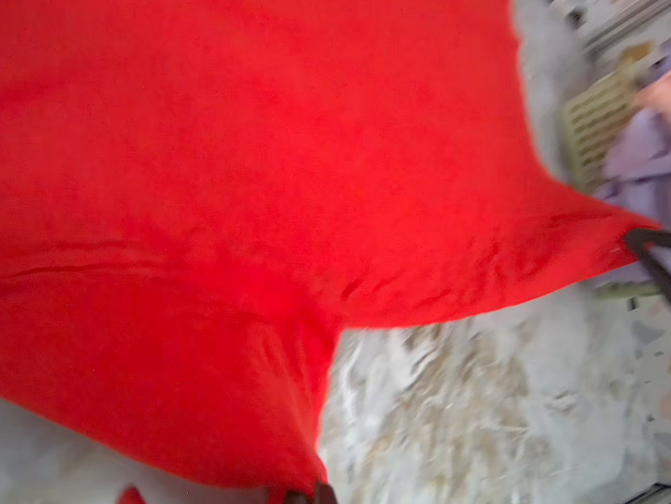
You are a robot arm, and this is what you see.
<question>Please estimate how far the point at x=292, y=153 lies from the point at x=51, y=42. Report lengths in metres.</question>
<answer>roughly 0.134 m</answer>
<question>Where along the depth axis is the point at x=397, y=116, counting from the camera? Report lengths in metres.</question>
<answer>It's roughly 0.335 m from the lens.</answer>
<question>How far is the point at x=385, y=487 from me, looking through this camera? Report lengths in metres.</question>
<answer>0.245 m, roughly.</answer>
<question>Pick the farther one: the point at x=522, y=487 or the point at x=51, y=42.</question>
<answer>I'd go with the point at x=522, y=487.</answer>
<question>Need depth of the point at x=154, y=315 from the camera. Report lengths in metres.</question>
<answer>Maybe 0.170 m.</answer>
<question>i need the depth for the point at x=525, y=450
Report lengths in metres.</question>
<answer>Approximately 0.354 m.</answer>
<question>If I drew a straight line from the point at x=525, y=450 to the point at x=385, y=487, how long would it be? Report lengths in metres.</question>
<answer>Approximately 0.187 m.</answer>
